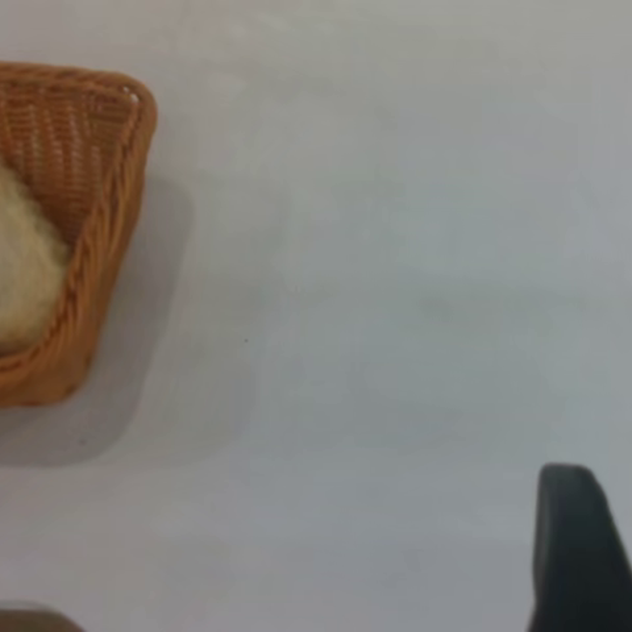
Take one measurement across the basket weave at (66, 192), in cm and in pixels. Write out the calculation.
True size ≈ 18.8 cm
Opposite edges: (66, 69), (66, 396)
Size in pixels = 396 − 69 = 327 px
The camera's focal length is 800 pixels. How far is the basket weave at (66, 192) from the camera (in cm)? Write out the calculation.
Distance = focal length × true size / size in pixels = 800 × 18.8 / 327 = 46.0 cm
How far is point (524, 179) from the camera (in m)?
0.550
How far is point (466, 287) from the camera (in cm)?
50.1
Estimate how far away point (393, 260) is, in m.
0.508
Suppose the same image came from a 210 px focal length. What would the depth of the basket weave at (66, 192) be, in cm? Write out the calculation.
Distance = focal length × true size / size in pixels = 210 × 18.8 / 327 = 12.1 cm
